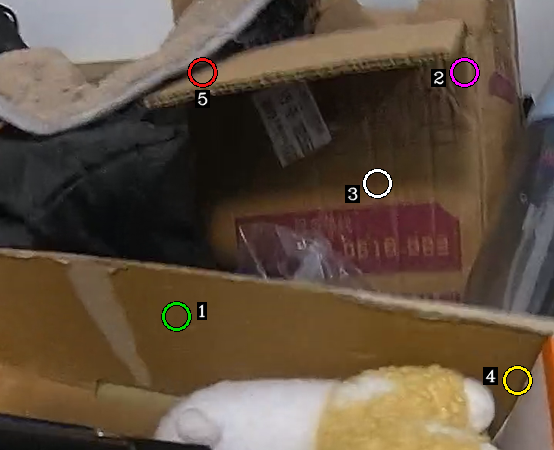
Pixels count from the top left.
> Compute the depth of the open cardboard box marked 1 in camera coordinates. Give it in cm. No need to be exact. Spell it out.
Twenty-two centimetres
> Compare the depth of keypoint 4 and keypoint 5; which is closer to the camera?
Keypoint 4
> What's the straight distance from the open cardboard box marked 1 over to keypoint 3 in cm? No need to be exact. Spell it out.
Nineteen centimetres
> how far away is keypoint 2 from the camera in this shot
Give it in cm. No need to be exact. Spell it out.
Thirty-four centimetres
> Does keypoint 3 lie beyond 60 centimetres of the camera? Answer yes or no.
No
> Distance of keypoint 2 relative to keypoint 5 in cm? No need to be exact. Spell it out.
Sixteen centimetres
